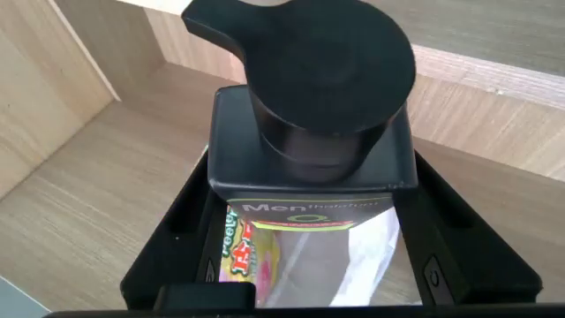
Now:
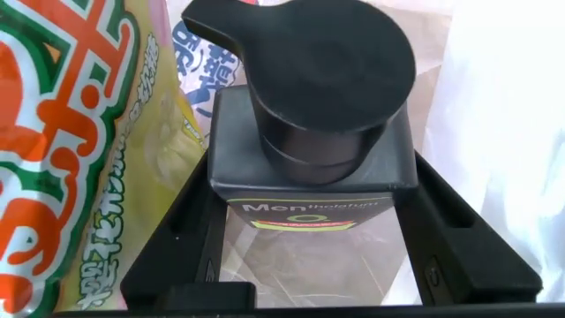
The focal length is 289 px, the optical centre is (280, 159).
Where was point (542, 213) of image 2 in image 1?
hidden
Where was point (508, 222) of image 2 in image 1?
hidden
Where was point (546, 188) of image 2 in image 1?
hidden
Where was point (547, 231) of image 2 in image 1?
hidden
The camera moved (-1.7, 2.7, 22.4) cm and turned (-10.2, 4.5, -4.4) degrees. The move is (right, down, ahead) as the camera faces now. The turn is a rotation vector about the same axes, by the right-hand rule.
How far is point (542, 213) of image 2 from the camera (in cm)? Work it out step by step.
Match in image 1: hidden, so can't triangulate
Depth ≈ 21.4 cm
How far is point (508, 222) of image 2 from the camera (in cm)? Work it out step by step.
Match in image 1: hidden, so can't triangulate
Depth ≈ 21.0 cm
